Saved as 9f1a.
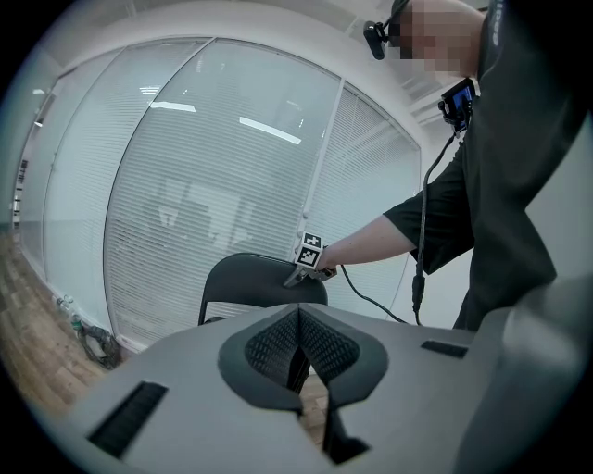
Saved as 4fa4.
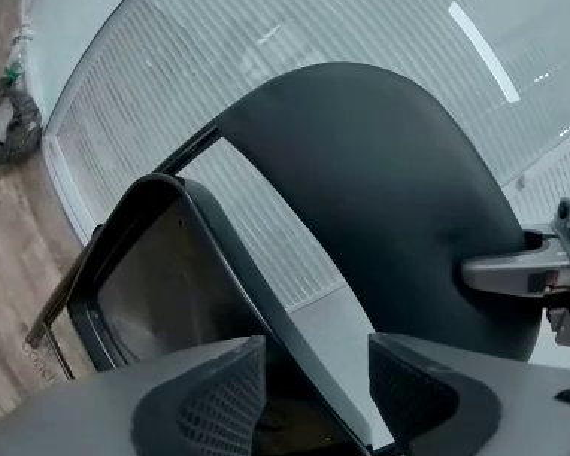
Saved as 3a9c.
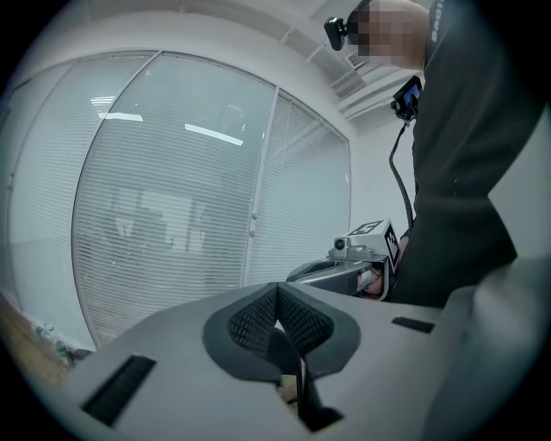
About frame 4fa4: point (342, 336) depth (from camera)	0.546 m
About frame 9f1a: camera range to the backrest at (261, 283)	0.443 m
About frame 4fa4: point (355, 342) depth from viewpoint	0.538 m
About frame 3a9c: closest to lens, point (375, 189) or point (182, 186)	point (182, 186)
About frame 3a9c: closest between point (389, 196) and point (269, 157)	point (269, 157)
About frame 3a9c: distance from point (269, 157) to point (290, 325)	0.910 m
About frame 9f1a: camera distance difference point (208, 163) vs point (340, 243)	0.199 m
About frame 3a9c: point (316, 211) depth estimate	1.014 m
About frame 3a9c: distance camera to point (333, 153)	1.181 m
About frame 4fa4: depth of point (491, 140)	0.348 m
